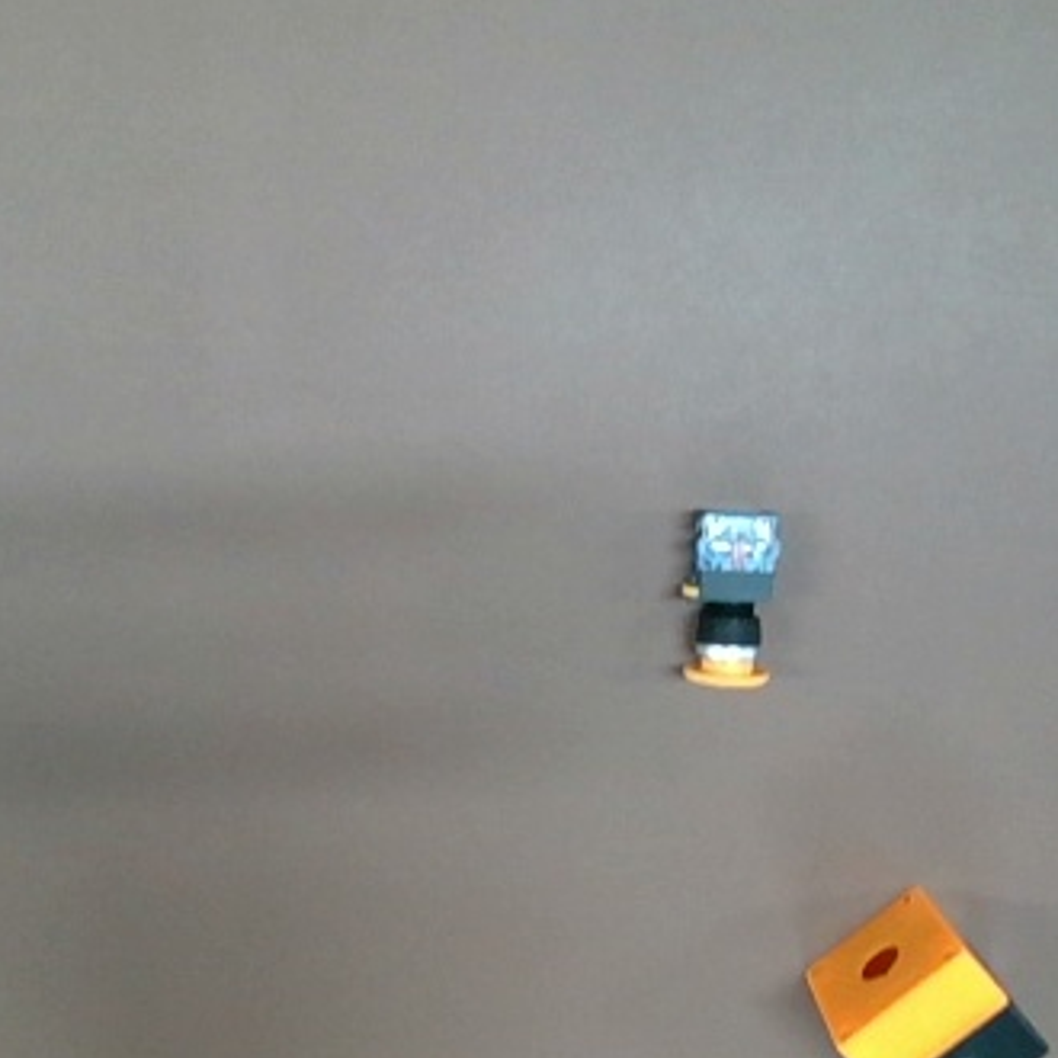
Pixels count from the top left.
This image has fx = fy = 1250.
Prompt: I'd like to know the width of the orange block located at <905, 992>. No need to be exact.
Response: About 7 cm, judging by the image.

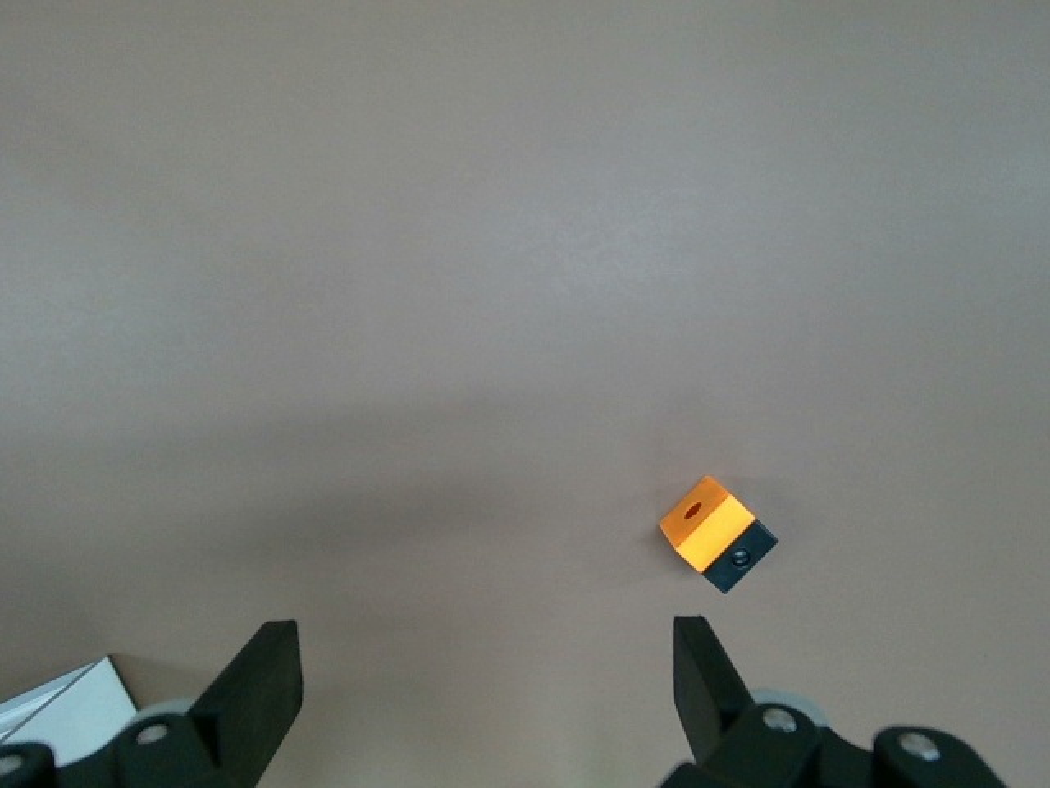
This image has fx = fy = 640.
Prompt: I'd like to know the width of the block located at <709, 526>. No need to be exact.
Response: About 9 cm, judging by the image.

